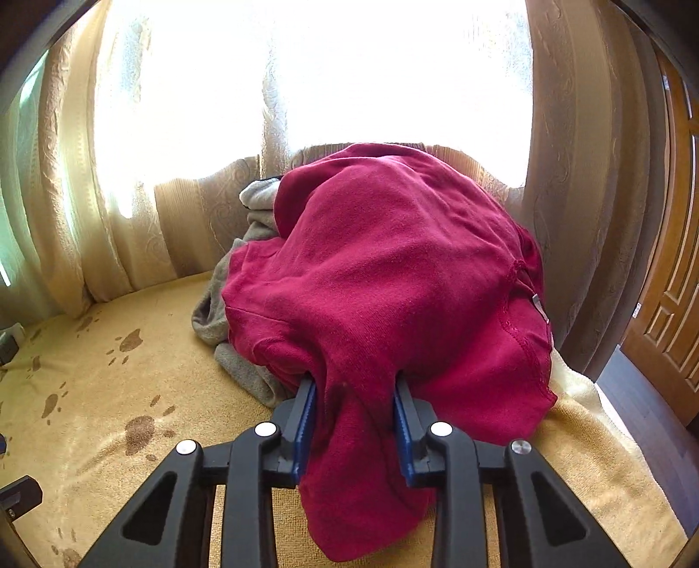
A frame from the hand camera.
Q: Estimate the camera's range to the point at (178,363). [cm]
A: It's about 22.2 cm away.
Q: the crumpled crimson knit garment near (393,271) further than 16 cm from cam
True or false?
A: False.
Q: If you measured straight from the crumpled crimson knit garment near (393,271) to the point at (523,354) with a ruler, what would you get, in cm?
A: My estimate is 9.8 cm.
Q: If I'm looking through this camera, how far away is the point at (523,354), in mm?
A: About 140 mm.
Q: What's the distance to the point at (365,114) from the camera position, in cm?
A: It's 29.8 cm away.
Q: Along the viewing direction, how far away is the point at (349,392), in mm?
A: Estimated at 97 mm.
